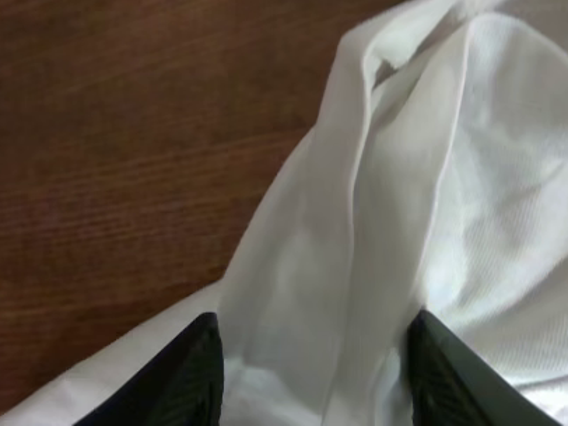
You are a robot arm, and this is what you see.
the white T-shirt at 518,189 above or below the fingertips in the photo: Above.
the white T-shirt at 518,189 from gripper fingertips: 5.5 cm.
